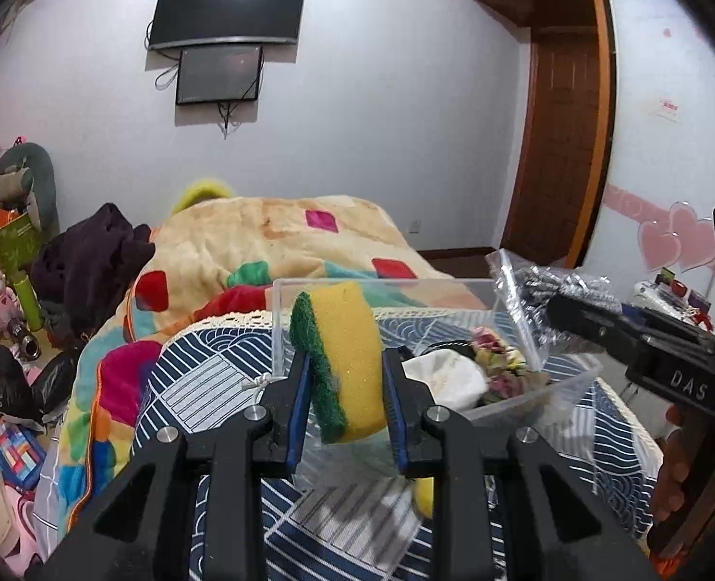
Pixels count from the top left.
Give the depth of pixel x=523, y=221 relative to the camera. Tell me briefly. Looking through the camera, pixel x=523, y=221 is about 194.8cm away.
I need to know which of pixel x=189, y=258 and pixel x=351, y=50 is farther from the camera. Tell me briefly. For pixel x=189, y=258 versus pixel x=351, y=50, the deeper object is pixel x=351, y=50.
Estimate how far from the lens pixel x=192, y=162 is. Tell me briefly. In camera coordinates, pixel x=192, y=162 has a depth of 116.3cm.
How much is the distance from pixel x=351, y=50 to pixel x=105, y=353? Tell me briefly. The straight-line distance between pixel x=351, y=50 and pixel x=105, y=353 is 161.9cm.
